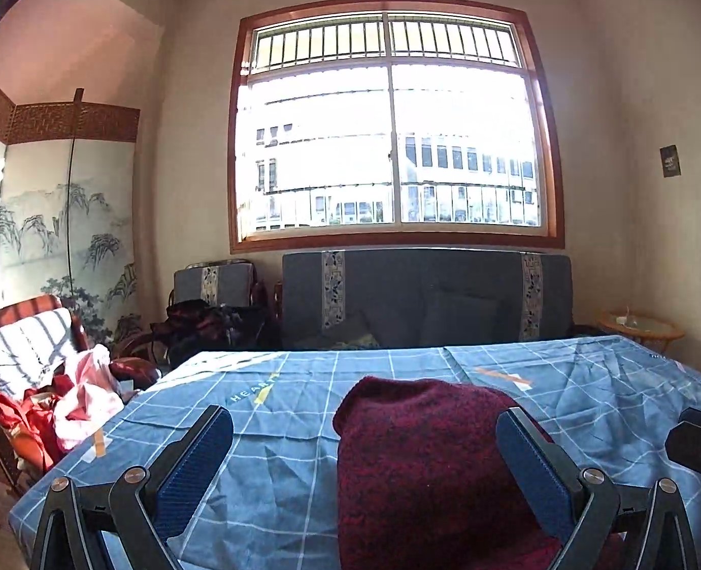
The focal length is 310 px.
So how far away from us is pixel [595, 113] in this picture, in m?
1.354 meters
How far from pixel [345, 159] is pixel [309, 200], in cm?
34.2 centimeters
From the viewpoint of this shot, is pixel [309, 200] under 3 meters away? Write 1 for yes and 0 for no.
1
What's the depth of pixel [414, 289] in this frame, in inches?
57.9 inches
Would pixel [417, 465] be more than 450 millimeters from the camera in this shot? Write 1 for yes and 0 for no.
0
